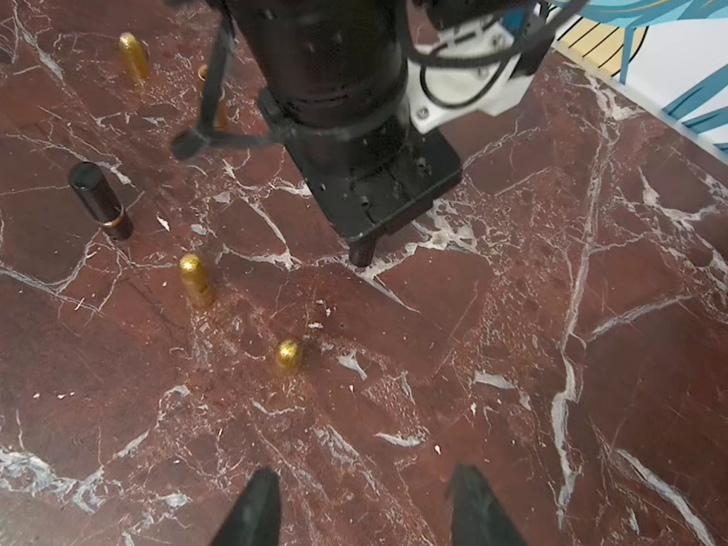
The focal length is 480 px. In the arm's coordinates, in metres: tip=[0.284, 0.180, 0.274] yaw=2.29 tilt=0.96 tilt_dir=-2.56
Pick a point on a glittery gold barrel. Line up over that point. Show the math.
Glittery gold barrel: pixel (199, 290)
Where the gripper would land: (290, 488)
Error right in the picture: about -0.073 m
Error up in the picture: about 0.111 m
Picture right, in the arm's axes = (cos(yaw), sin(yaw)) = (cos(2.29), sin(2.29)) = (-0.659, 0.752)
Picture up, in the arm's axes = (-sin(yaw), cos(yaw)) = (-0.752, -0.659)
Move = error right * picture right + error up * picture up = -0.073 * (-0.659, 0.752) + 0.111 * (-0.752, -0.659) = (-0.035, -0.128) m
New position = tip + move = (0.284, 0.180) + (-0.035, -0.128) = (0.249, 0.052) m
Length of the move = sqrt((-0.035)^2 + (-0.128)^2) = 0.133 m
Lined up before moving (within 0.02 m)? 0.133 >= 0.02, so no
